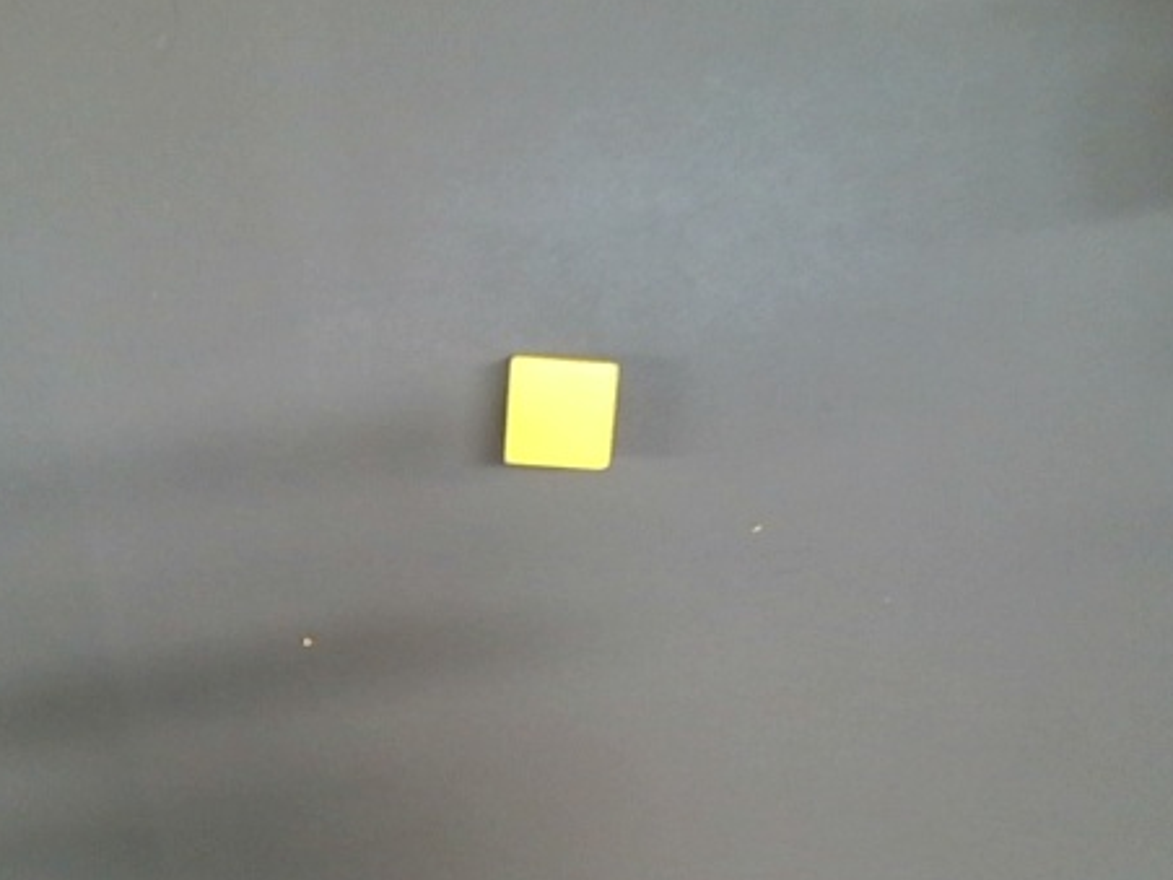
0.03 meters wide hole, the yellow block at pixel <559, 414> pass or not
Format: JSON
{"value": false}

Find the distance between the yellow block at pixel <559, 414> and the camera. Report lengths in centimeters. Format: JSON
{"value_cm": 46.5}

